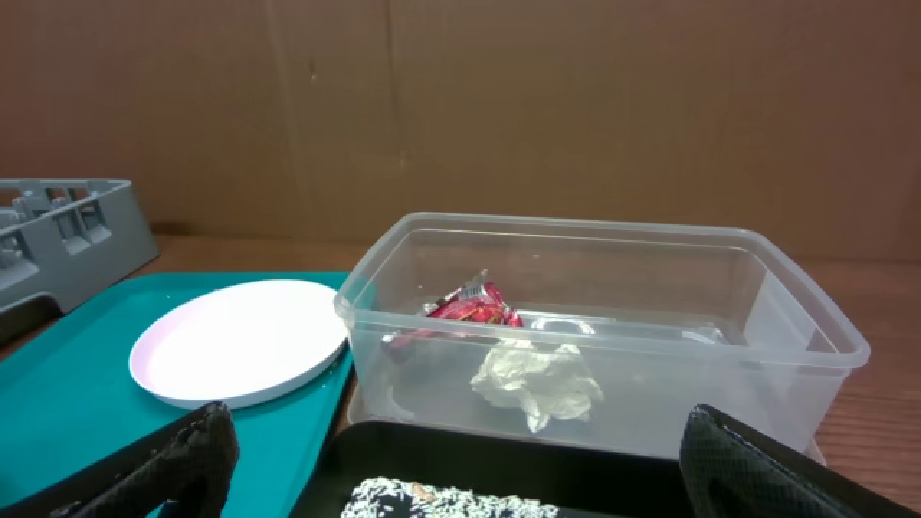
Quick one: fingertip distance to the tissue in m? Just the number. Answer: 0.212
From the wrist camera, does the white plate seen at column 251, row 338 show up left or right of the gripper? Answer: left
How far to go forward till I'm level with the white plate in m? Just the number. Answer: 0.290
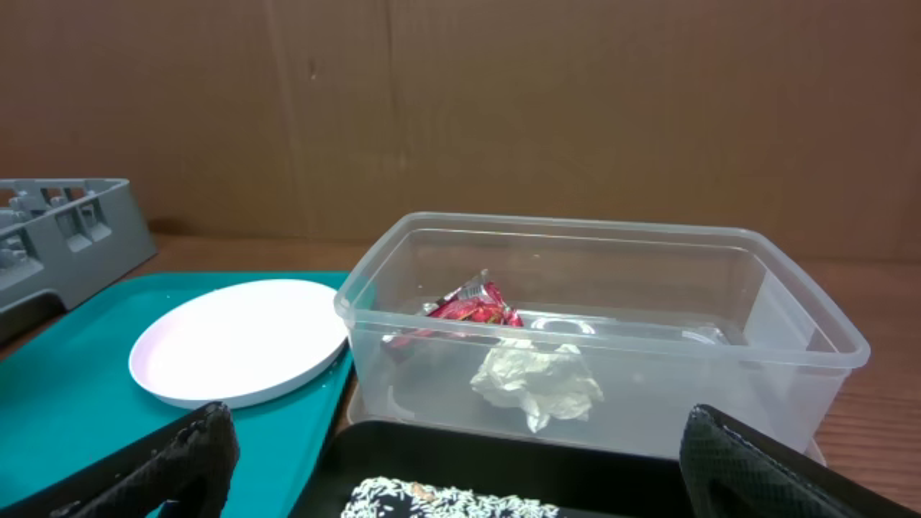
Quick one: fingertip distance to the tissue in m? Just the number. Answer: 0.213
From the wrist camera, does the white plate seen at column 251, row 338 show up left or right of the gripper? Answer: left
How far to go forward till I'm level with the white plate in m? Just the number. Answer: 0.289
